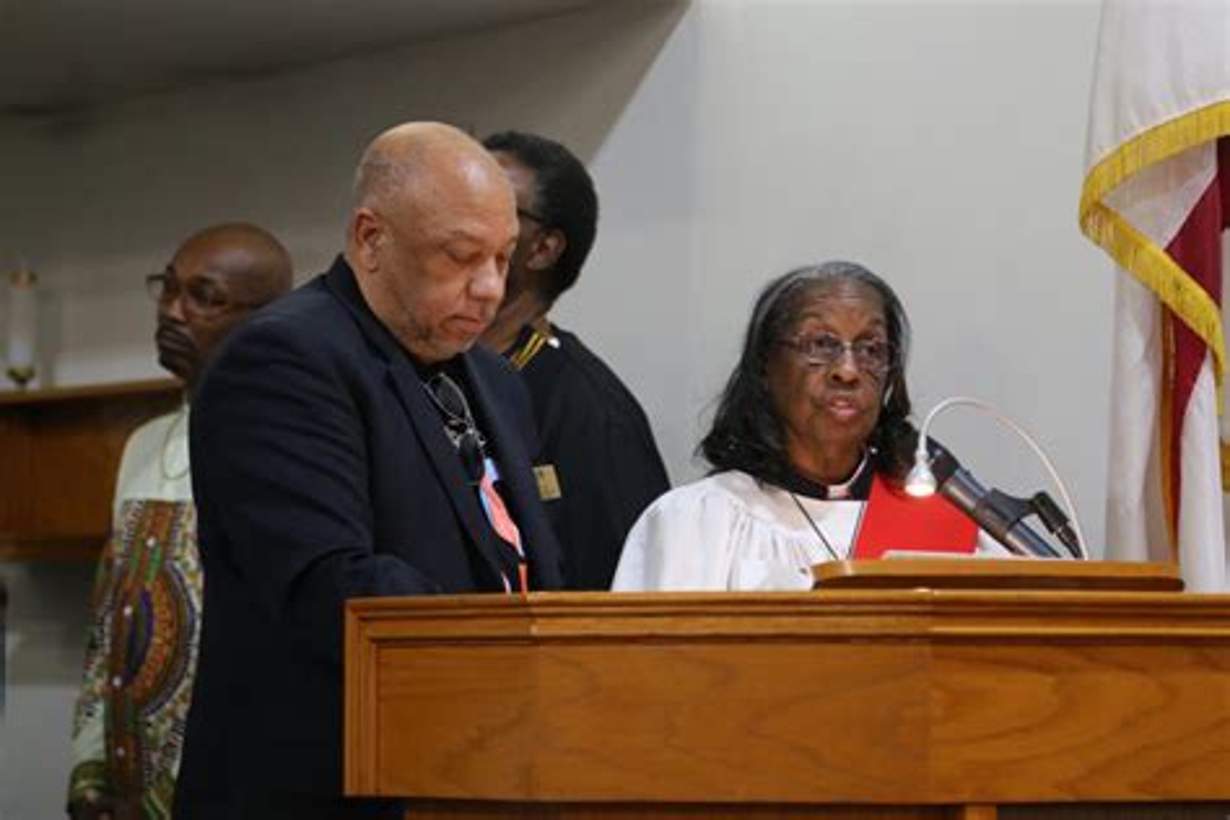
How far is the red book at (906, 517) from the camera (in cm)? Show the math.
Opposite edges: (857, 527), (978, 527)
Real span parallel to the image plane ~ 22.7 cm
Apparent span = 978 - 857 = 121 px
Focal length ~ 3770 px
Distance from the camera = focal length * real span / apparent span = 3770 * 22.7 / 121 = 707.3 cm
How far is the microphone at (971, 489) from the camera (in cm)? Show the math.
Opposite edges: (916, 449), (1089, 553)
Real span parallel to the image plane ~ 29.7 cm
Apparent span = sqrt((1089 - 916)**2 + (553 - 449)**2) = 202 px
Distance from the camera = focal length * real span / apparent span = 3770 * 29.7 / 202 = 554.3 cm
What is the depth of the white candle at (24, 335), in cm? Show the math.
Opposite edges: (22, 267), (22, 388)
Real span parallel to the image plane ~ 36.4 cm
Apparent span = 388 - 267 = 121 px
Distance from the camera = focal length * real span / apparent span = 3770 * 36.4 / 121 = 1134.1 cm
